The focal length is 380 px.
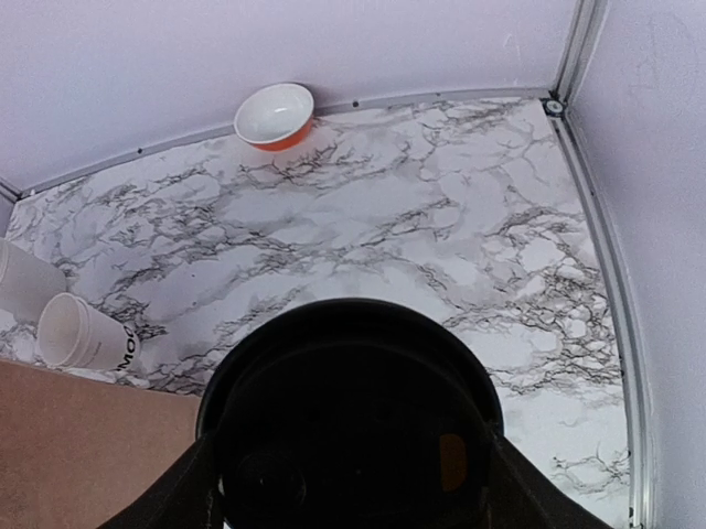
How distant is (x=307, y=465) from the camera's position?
0.095m

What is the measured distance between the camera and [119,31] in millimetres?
402

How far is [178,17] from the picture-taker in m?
0.401

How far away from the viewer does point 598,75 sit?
40.6 cm

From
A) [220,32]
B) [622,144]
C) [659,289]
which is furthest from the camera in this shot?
[220,32]

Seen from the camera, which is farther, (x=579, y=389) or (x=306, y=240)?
(x=306, y=240)

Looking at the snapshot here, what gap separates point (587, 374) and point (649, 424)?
0.106 m

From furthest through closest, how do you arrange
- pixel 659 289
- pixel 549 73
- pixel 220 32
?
pixel 549 73, pixel 220 32, pixel 659 289

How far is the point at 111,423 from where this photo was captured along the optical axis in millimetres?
226

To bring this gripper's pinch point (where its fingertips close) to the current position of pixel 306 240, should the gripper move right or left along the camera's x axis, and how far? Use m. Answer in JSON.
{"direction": "left", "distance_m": 0.048}

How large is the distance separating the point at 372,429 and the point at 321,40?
50.5cm

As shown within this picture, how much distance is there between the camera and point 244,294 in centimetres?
46.3

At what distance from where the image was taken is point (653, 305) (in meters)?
0.338

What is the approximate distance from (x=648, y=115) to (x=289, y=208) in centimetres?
47.1

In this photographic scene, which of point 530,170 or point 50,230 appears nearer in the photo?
point 530,170

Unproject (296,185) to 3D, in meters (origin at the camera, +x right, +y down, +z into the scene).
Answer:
(-0.065, -0.103, 0.511)

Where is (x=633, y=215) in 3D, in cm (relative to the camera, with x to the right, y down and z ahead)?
(36.5, -5.8, 38.2)

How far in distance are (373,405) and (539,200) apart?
435mm

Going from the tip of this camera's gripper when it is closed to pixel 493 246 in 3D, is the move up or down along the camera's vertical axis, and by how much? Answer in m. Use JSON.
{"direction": "up", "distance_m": 0.069}

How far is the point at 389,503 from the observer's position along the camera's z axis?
9.0 centimetres

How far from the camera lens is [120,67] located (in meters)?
0.462

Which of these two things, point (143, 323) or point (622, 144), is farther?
point (143, 323)

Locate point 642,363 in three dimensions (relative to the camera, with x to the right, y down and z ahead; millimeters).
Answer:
(343, 117, 333)

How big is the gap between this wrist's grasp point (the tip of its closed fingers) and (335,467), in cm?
0.7

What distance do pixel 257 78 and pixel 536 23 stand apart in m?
0.416

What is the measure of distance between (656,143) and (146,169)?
75.2 cm

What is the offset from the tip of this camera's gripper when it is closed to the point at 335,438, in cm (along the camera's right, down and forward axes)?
(-0.3, -0.3, 0.3)
